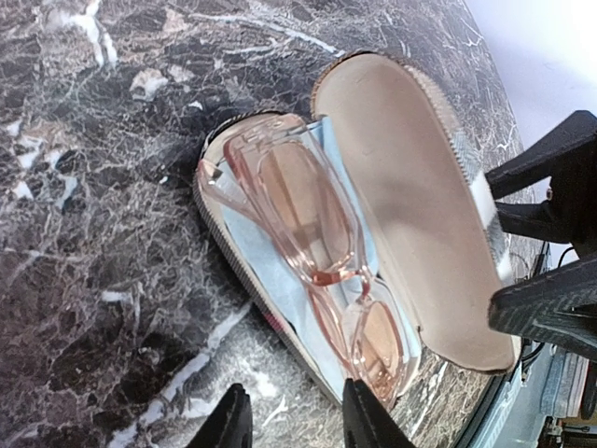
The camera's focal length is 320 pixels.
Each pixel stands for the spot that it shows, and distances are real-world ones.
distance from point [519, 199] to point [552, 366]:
50.1 cm.
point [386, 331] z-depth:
13.7 cm.
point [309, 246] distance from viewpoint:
12.2 cm.
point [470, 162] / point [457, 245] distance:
3.4 cm.
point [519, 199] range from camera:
40.2 cm.
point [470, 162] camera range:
8.6 cm.
